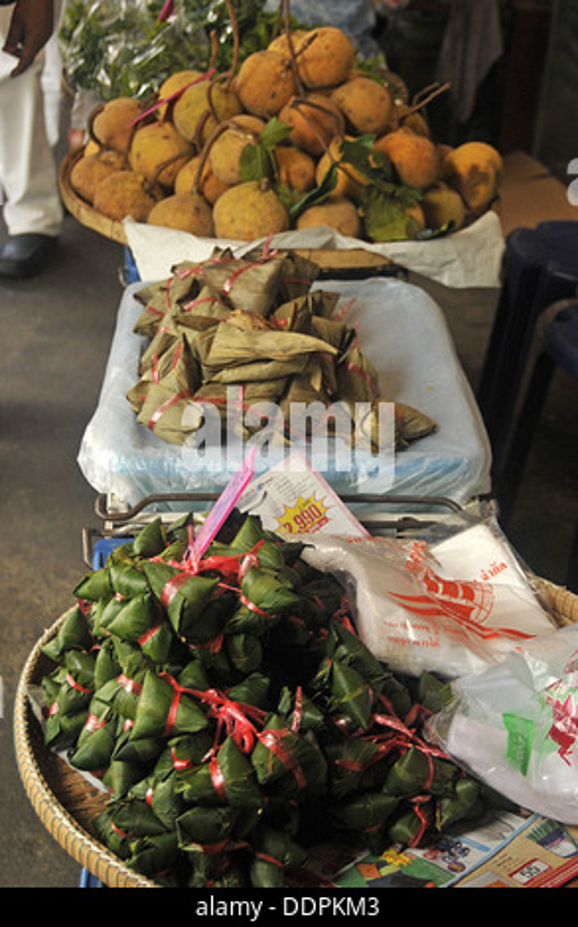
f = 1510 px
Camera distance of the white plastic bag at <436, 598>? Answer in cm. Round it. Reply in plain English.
From the lens, the white plastic bag at <436, 598> is about 131 cm away.
